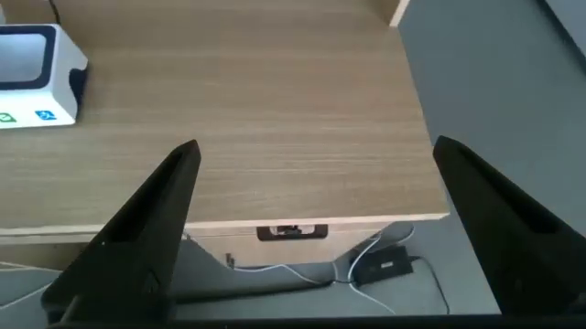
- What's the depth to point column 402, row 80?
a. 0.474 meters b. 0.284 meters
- a.
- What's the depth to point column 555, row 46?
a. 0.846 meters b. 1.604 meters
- b.
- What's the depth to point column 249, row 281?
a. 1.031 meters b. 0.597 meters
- a.
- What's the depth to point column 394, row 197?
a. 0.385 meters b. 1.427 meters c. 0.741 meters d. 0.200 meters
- a.
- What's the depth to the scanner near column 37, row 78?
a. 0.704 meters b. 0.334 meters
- b.
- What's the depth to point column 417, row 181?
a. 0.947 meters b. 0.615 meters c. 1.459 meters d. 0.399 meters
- d.
